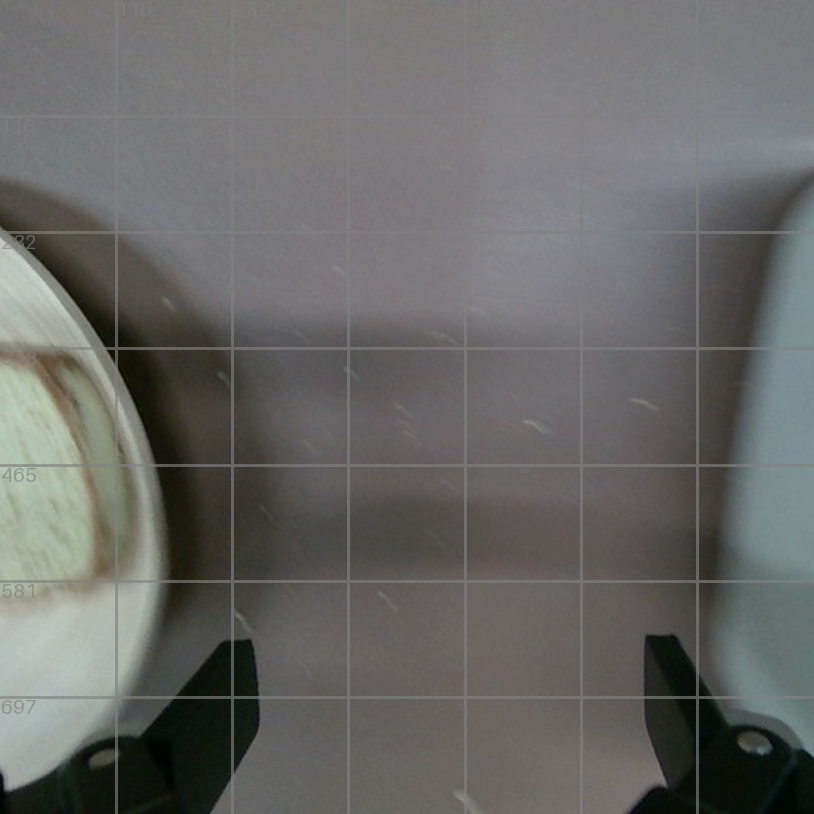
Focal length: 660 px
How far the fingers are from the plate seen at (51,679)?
25.7 centimetres

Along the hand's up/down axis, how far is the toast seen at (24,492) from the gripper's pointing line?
0.7 centimetres up

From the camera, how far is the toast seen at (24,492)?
29.5 centimetres

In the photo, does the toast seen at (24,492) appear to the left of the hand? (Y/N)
Y

